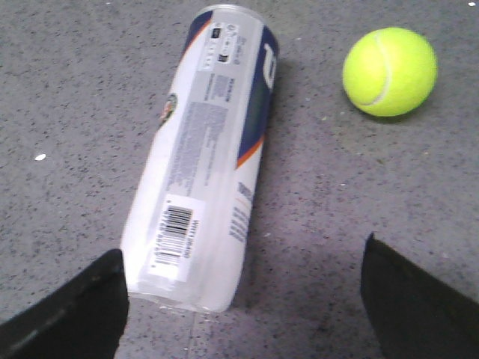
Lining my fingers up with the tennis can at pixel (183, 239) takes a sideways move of 3.2 centimeters to the left.
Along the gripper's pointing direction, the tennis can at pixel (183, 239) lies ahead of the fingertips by 7.2 centimeters.
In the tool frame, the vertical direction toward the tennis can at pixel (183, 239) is down.
